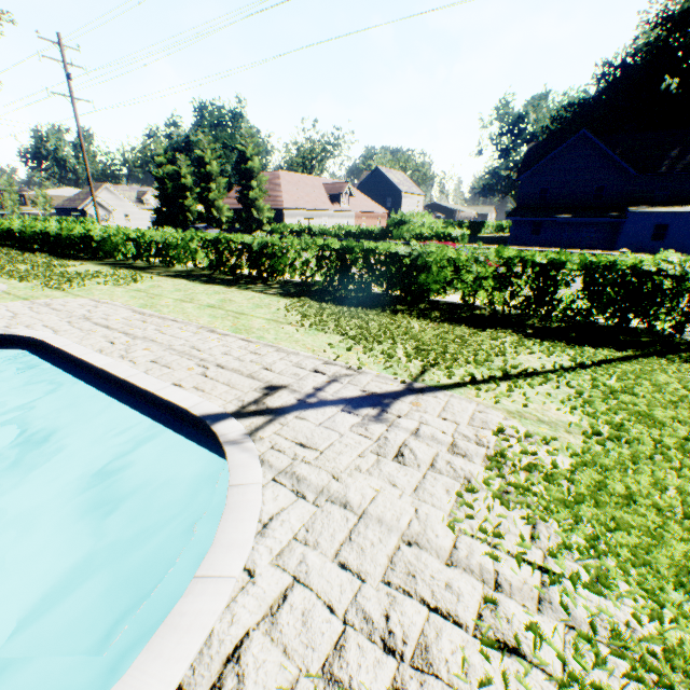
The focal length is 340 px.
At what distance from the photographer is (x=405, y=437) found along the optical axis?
4273 mm

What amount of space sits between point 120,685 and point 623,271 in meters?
10.1

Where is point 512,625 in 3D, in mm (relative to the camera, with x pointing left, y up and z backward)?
(-1119, -1875, -2303)

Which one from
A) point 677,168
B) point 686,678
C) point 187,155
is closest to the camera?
point 686,678

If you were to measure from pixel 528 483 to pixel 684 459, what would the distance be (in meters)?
2.00

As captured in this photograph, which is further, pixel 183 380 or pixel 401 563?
pixel 183 380

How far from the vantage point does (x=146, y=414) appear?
18.5ft

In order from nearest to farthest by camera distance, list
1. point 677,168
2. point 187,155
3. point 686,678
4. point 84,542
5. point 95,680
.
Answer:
point 686,678
point 95,680
point 84,542
point 677,168
point 187,155

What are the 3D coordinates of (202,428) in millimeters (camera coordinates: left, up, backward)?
(1968, -1151, -4754)

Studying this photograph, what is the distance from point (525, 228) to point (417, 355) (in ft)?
133

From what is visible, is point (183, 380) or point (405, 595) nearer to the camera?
point (405, 595)

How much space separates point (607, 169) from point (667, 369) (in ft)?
129

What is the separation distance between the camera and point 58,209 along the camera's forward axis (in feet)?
211

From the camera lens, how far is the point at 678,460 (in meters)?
3.90

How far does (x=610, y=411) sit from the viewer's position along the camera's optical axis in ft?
15.8

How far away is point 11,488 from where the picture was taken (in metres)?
7.32

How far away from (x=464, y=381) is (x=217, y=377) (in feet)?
13.5

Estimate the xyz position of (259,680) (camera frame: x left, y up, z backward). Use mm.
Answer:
(499, -1954, -2008)

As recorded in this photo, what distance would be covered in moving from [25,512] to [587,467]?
376 inches

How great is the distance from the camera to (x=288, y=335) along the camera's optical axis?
786cm

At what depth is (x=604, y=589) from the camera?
254 cm

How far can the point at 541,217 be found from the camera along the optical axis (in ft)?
112

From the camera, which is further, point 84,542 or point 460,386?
point 84,542
